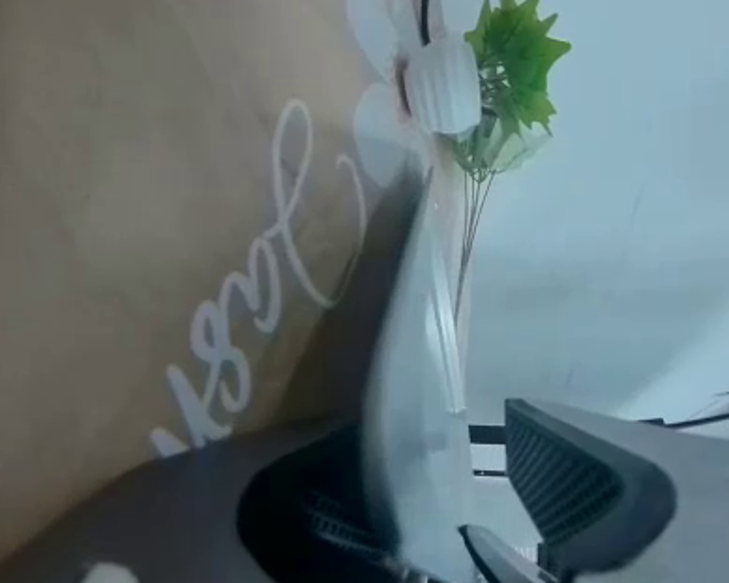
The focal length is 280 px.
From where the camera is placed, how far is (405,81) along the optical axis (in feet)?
0.480

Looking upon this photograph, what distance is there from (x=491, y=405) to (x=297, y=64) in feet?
4.757

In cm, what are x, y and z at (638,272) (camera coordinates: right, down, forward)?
(56.3, -2.7, 41.0)

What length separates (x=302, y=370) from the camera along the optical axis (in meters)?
0.089

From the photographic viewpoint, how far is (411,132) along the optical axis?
0.550ft

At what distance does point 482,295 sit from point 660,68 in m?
0.550

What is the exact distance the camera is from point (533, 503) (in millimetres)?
86

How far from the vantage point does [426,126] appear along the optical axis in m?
0.163

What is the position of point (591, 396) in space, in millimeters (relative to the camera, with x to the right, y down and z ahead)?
(931, 489, 925)

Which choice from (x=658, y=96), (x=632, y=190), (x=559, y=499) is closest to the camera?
(x=559, y=499)

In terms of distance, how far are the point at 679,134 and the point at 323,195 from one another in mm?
498

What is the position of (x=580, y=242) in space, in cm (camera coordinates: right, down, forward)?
(39.4, -8.7, 41.5)

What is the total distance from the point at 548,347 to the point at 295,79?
883 mm

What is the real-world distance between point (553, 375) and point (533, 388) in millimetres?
156

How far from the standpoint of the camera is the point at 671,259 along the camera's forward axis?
1.153ft

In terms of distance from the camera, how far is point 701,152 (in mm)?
195

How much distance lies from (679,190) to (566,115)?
254mm

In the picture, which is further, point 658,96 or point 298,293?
point 658,96

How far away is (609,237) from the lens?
14.92 inches

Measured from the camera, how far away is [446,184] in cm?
25.2

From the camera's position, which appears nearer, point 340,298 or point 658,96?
point 340,298

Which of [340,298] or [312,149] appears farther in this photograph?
[340,298]

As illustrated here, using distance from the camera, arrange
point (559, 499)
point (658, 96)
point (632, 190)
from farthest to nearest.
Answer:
point (632, 190) → point (658, 96) → point (559, 499)
